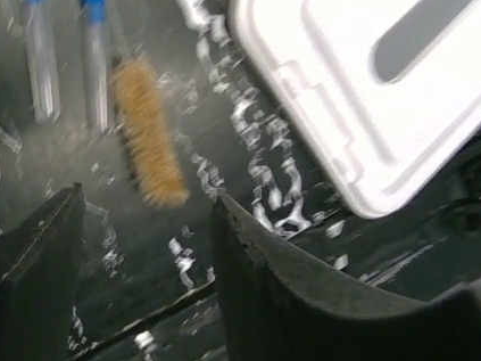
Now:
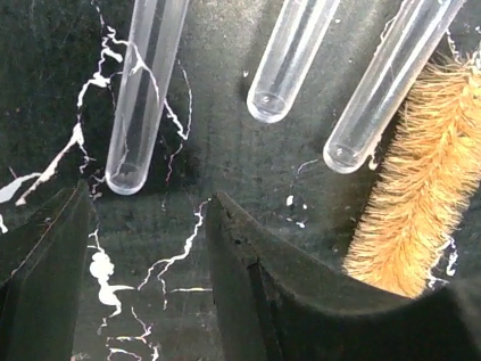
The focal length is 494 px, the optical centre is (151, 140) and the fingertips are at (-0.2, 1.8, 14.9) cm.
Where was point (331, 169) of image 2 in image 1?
[100, 137]
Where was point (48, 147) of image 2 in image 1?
out of view
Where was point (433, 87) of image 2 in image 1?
[120, 75]
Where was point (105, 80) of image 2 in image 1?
out of view
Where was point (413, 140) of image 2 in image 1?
[123, 102]
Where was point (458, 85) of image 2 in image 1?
[126, 69]
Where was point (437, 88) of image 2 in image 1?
[121, 75]
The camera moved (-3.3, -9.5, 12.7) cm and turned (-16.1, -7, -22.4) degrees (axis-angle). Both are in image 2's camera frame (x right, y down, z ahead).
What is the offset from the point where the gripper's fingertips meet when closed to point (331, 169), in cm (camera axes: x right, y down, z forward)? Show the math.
In image 1: (100, 137)
Lens distortion: small
With the camera's turn undone = (100, 137) rotated by (16.1, 7, 22.4) degrees = (191, -10)
Disparity in y = -10 - 169 = -179 px
Pixels from centre = -10 - 140 = -150 px
Depth = (focal length * move down - pixels from centre * move ahead) / disparity = (494 * (-9.5) - (-150) * 12.7) / (-179) = (-4693 - (-1905)) / (-179) = -2788 / (-179) = 15.6 cm
Right of the camera = (x - centre x) * depth / focal length = (331 - 151) * 15.6 / 494 = 5.7 cm
Down from the camera = (y - centre y) * depth / focal length = (169 - 140) * 15.6 / 494 = 0.9 cm
From the fingertips = (right, down, depth) - fingertips = (5.7, 0.9, 15.6) - (-0.2, 1.8, 14.9) = (5.9, -0.9, 0.7) cm
Between the fingers? no
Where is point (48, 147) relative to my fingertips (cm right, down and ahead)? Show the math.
In image 1: out of view, so can't triangulate
Depth ≈ 14.8 cm
Right of the camera = (x - centre x) * depth / focal length = (48 - 151) * 14.8 / 494 = -3.1 cm
Down from the camera = (y - centre y) * depth / focal length = (147 - 140) * 14.8 / 494 = 0.2 cm
From the fingertips = (right, down, depth) - fingertips = (-3.1, 0.2, 14.8) - (-0.2, 1.8, 14.9) = (-2.9, -1.6, -0.1) cm
Between the fingers? maybe
